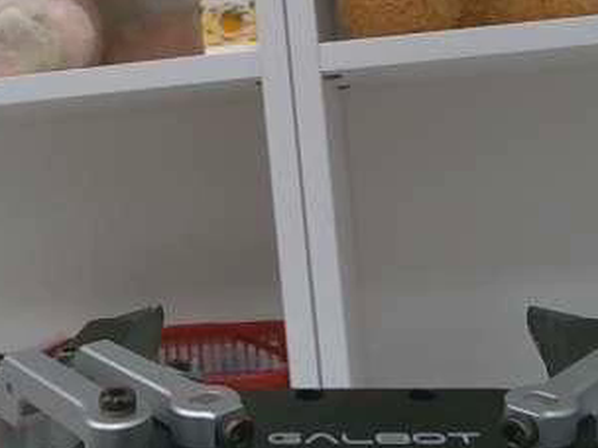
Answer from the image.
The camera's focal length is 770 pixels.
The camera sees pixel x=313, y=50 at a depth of 483 millimeters.
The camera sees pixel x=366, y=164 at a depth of 726 millimeters.
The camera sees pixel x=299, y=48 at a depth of 484 millimeters.
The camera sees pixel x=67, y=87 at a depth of 503 millimeters.
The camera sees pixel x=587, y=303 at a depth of 722 millimeters.
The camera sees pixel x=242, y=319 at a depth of 756 millimeters.
